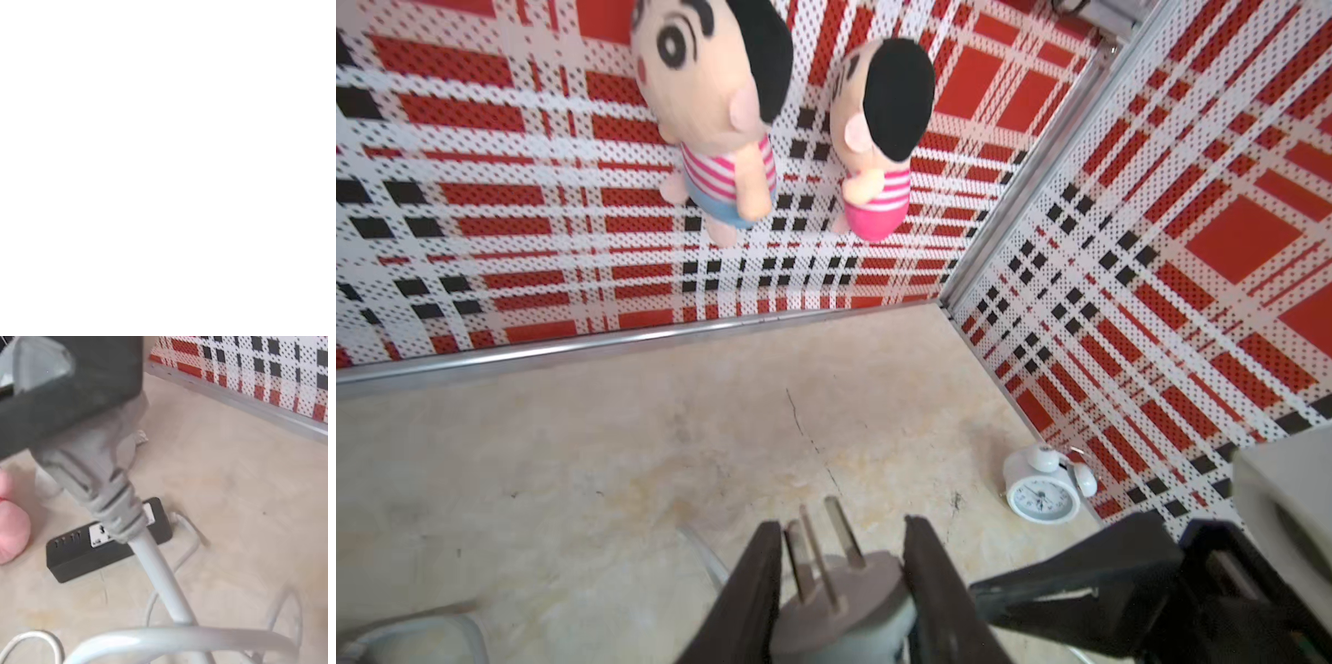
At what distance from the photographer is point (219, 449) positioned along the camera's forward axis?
0.583 metres

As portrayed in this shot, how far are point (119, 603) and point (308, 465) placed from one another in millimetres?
291

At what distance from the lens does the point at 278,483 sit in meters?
0.510

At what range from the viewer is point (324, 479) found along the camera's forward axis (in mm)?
494

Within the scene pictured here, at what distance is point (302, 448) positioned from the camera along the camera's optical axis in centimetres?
53.8

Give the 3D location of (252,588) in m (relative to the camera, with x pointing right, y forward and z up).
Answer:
(0.095, 0.418, -0.091)

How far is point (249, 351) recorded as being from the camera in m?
0.638

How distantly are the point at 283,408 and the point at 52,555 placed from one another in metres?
0.413

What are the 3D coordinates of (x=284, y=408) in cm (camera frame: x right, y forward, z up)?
(18.8, 63.9, 13.1)

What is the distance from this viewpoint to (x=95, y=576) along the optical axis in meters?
0.483

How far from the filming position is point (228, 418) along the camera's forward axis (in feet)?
2.049

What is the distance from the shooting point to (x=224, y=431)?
608 mm

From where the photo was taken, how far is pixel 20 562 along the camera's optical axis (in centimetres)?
53.3

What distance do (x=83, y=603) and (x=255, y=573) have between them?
8.09 inches

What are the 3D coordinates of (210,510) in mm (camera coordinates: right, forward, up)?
(59, 508, -15)
